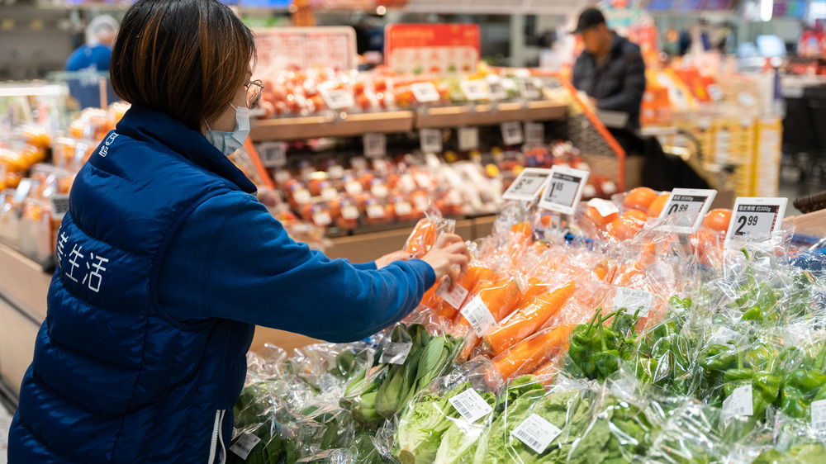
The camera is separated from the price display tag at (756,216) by 1.92 m.
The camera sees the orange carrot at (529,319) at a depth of 1.81 m.
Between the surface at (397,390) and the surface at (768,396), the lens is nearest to the surface at (768,396).
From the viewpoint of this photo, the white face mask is 1.75 m away.
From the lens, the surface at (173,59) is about 1.59 m away.
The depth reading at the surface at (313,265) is 1.58 m.
